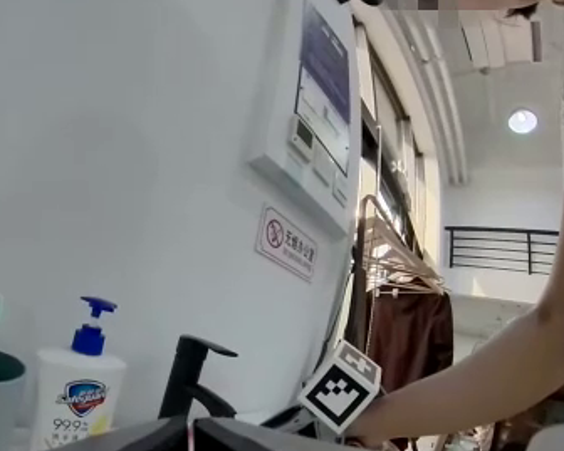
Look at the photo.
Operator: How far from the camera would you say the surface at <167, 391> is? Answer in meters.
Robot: Approx. 0.252 meters.
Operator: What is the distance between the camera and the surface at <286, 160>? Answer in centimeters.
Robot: Approx. 60.4 centimeters.
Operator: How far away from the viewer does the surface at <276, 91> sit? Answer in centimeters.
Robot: Approx. 62.4 centimeters.
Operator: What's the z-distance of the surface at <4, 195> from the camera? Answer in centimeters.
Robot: Approx. 18.9 centimeters.
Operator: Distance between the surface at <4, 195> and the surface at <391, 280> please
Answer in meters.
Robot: Approx. 1.586 meters.
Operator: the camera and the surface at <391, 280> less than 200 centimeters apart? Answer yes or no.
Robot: Yes.
